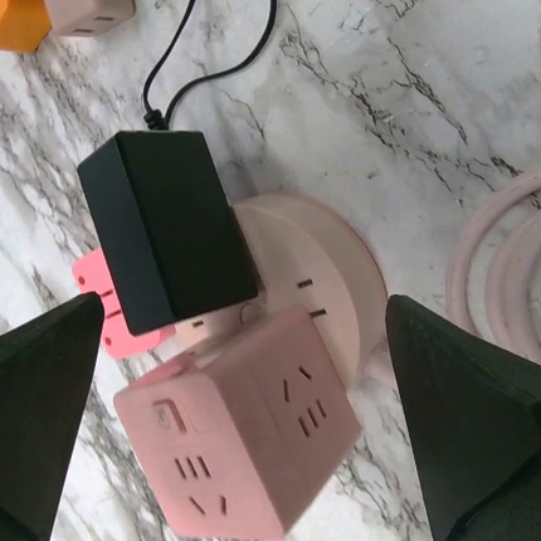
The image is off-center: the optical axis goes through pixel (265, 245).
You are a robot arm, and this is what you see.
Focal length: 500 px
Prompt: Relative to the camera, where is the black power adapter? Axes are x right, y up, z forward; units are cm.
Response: [-3.5, 0.5, 17.6]

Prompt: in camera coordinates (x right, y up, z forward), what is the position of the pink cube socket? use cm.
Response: [-0.8, -5.4, 15.2]

